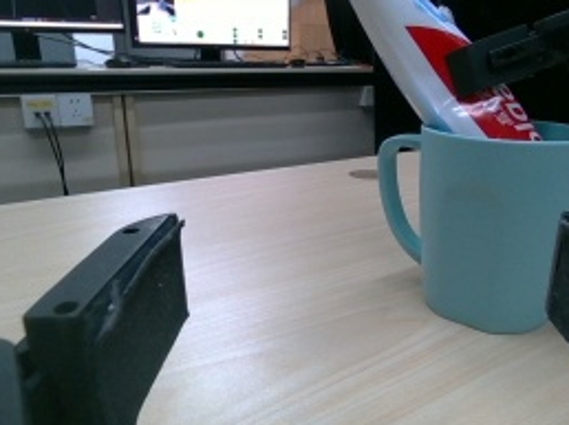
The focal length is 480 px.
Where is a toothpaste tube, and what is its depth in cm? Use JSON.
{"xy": [415, 36], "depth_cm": 24.4}
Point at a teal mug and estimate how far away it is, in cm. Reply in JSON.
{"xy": [499, 183], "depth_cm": 21.6}
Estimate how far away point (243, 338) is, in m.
0.24
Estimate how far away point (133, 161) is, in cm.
146.5
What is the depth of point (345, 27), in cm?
200.7
